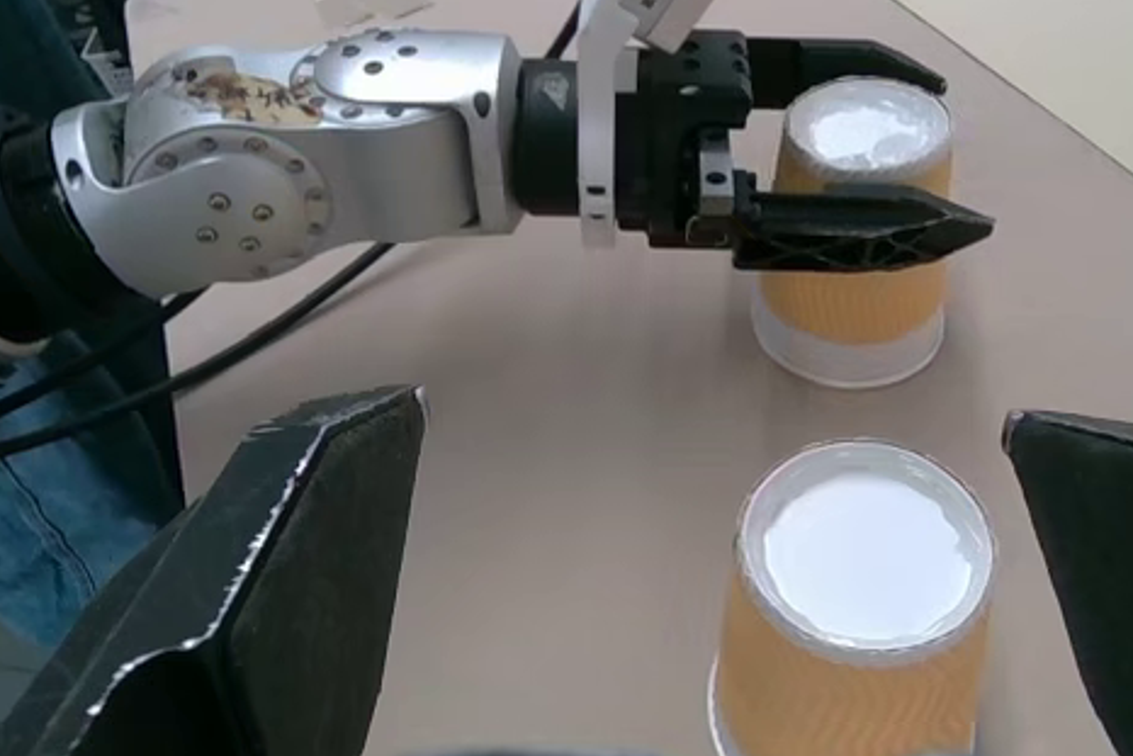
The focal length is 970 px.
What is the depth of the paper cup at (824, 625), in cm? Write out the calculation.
True span ≈ 5.4 cm
Opposite edges: (729, 608), (982, 654)
Apparent span = sqrt((982 - 729)^2 + (654 - 608)^2) = 257 px
Distance from the camera = focal length * true span / apparent span = 970 * 5.4 / 257 = 20.4 cm
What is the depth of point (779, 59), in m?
0.333
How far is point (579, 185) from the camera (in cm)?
28.8
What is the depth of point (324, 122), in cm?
26.5
